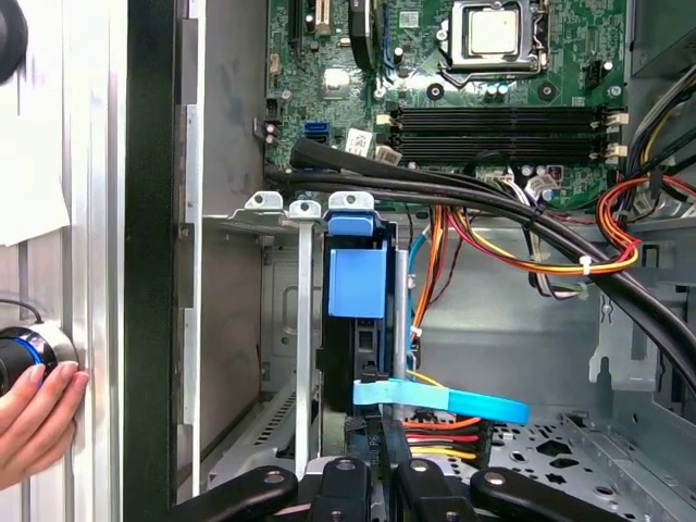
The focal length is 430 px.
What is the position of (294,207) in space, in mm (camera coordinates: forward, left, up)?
(166, 21, 23)

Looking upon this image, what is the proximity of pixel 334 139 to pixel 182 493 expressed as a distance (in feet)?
0.77

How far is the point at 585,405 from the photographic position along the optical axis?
0.31 meters

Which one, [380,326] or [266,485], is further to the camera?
[380,326]

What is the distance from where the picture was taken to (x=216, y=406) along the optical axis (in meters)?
0.23

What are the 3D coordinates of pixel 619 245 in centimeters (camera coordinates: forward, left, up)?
(23.7, -15.0, 1.2)

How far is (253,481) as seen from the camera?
0.334 feet

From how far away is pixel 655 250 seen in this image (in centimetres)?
25.5

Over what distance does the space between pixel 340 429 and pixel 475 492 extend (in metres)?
0.08

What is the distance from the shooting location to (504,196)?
237 mm

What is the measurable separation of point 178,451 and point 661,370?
0.31 meters

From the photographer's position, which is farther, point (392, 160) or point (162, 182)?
point (392, 160)

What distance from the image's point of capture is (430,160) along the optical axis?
0.968 feet

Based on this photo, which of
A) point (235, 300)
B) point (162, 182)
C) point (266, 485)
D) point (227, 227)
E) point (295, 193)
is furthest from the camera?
point (295, 193)

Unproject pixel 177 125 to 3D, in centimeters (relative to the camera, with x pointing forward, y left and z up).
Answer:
(15.7, 6.3, 5.2)

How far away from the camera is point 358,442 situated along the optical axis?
15.8cm

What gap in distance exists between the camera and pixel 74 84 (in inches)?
13.50

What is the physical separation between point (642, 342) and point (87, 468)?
0.42 m

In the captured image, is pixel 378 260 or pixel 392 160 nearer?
pixel 378 260

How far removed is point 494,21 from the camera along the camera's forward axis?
0.951ft

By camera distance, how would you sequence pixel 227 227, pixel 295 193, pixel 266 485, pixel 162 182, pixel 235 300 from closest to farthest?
pixel 266 485
pixel 162 182
pixel 227 227
pixel 235 300
pixel 295 193

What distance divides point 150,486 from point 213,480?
0.098 ft
